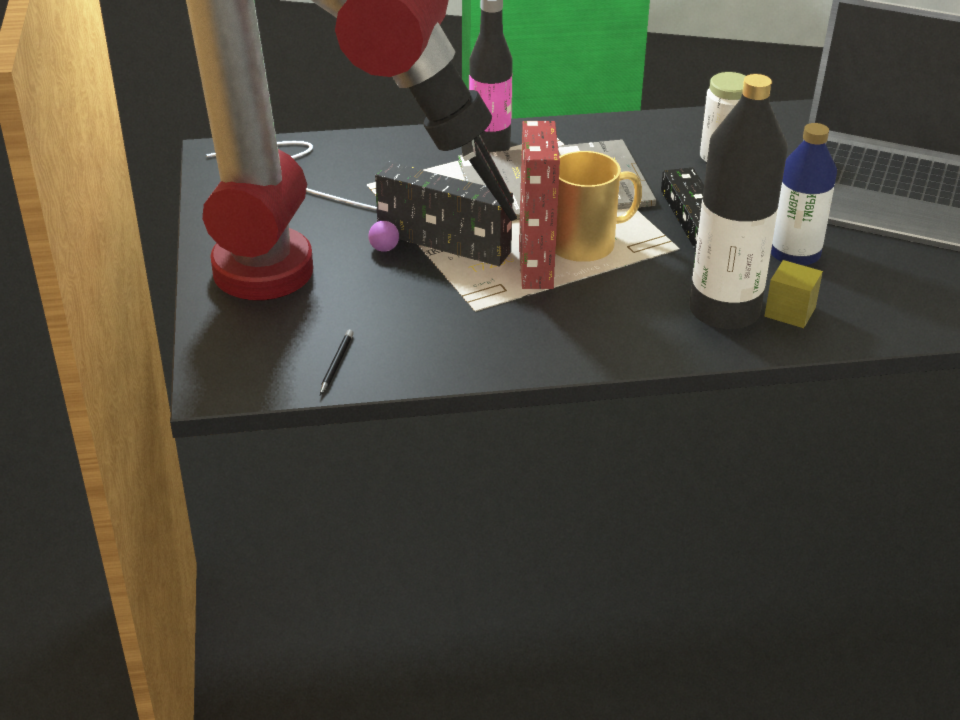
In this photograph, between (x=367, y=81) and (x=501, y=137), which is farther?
(x=367, y=81)

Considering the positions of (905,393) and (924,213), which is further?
(905,393)

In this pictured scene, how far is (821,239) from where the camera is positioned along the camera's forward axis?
5.908 ft

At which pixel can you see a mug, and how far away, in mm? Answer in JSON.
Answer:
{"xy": [590, 205], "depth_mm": 1760}

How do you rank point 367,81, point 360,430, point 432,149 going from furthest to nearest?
point 367,81, point 360,430, point 432,149

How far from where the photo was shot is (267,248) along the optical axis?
1698 millimetres

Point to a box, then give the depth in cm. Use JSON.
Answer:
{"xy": [443, 213], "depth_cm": 179.1}

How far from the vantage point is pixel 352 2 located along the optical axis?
1460 millimetres

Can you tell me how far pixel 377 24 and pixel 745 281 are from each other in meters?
0.532

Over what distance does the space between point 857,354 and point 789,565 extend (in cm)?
103.7

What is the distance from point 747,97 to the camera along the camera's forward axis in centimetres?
154.8

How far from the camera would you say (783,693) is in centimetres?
239.0

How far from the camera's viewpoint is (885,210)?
189.5 cm

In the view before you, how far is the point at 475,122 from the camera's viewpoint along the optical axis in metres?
1.553

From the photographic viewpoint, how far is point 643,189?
1934mm

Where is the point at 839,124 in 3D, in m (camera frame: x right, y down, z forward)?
(0.522, -0.342, 2.037)

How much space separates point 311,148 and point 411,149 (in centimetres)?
14.4

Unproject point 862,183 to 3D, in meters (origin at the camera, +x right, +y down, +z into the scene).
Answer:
(0.531, -0.245, 1.947)

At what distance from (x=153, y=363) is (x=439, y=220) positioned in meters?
0.633
